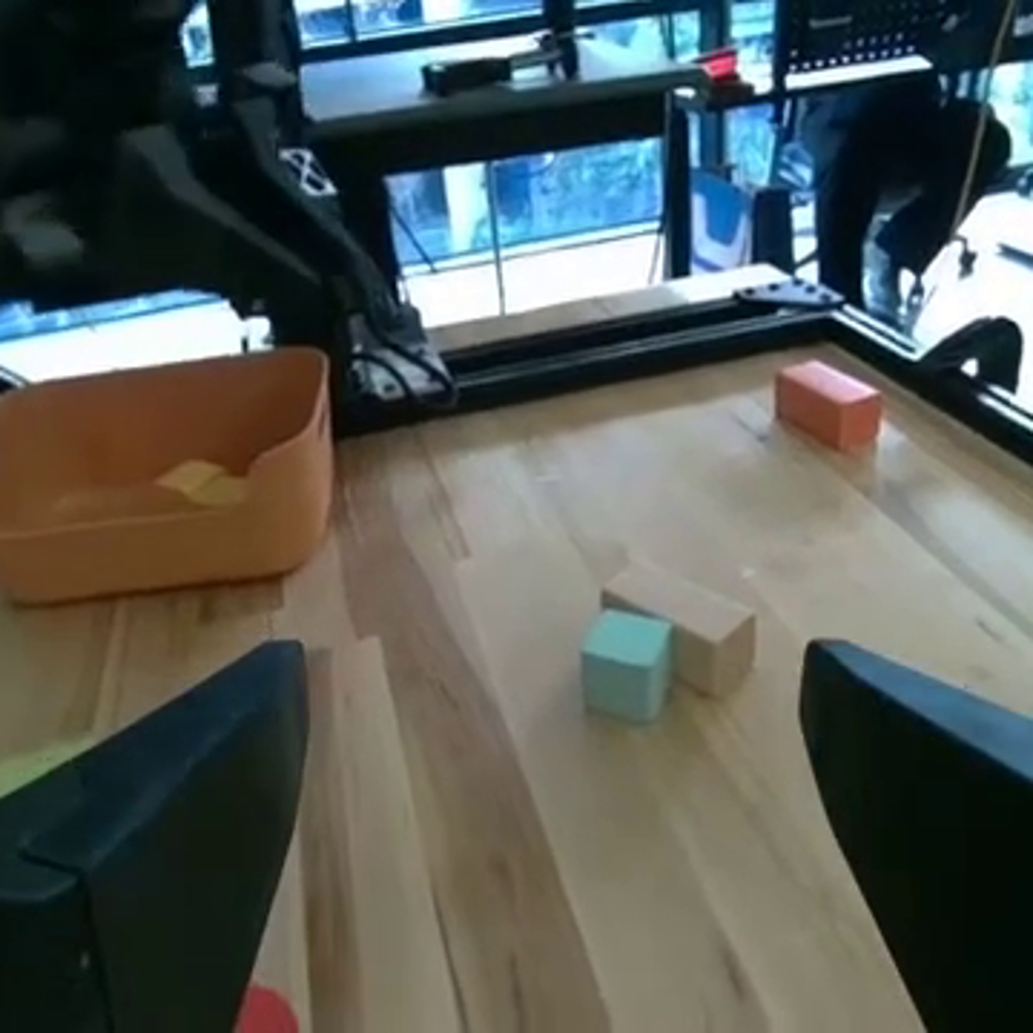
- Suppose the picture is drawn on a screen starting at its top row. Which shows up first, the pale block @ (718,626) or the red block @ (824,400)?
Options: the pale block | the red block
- the red block
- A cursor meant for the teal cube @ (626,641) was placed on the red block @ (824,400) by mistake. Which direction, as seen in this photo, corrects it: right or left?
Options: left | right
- left
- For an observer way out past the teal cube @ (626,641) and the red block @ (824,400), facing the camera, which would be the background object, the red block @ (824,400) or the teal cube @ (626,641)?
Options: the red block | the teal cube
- the teal cube
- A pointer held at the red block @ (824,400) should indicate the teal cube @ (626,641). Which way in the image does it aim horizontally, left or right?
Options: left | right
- left
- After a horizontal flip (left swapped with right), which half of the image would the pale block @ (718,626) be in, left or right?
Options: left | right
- left
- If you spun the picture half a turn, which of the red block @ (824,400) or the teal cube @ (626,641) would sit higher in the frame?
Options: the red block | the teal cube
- the teal cube
